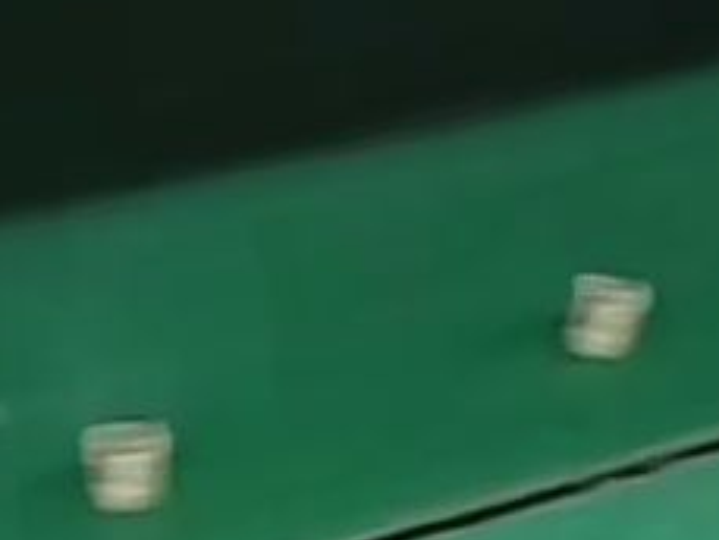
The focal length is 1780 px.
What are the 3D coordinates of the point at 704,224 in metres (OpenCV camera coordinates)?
(0.118, -0.016, 0.611)

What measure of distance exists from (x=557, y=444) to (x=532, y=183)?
96 mm

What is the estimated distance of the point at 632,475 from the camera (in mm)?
482

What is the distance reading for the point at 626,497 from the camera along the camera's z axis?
48.1 cm

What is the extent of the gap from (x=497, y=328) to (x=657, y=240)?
6.3cm

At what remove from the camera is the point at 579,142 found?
0.634m

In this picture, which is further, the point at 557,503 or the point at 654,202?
the point at 654,202

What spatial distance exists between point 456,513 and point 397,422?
12.7 centimetres

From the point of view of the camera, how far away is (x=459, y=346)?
0.607 meters

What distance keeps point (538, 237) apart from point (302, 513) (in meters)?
0.129

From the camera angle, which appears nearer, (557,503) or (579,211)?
(557,503)

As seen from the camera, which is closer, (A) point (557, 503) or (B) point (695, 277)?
(A) point (557, 503)

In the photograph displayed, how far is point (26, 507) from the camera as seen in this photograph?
46.1 centimetres

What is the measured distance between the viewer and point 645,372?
593 mm

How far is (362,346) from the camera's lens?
0.601 m

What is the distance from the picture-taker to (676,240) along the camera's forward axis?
0.611 m

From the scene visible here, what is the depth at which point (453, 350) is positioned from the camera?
1.989 ft

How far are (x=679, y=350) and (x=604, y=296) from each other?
0.301ft

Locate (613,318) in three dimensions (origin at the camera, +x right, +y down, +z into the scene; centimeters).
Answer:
(7.3, 1.4, 51.2)

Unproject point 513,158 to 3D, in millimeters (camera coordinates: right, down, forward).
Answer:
(55, -40, 632)
